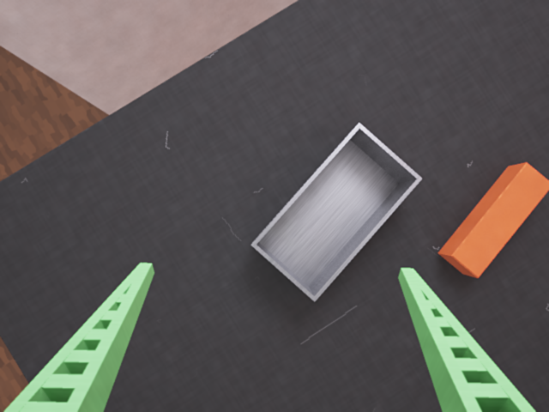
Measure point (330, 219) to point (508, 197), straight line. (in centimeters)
12.8 cm
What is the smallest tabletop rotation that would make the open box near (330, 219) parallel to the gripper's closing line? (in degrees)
49 degrees
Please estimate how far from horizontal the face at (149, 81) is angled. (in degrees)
90 degrees
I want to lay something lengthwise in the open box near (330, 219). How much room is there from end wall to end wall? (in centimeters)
10.6 cm
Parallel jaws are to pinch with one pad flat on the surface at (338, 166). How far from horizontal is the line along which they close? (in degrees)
90 degrees
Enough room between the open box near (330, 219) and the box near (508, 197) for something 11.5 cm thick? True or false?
false
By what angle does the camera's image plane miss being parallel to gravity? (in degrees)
88 degrees
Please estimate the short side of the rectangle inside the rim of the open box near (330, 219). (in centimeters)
5.2 cm
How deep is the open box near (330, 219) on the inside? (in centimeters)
3.2 cm
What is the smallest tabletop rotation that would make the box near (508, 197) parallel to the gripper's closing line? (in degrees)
51 degrees
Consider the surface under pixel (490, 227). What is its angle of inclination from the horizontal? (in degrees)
0 degrees
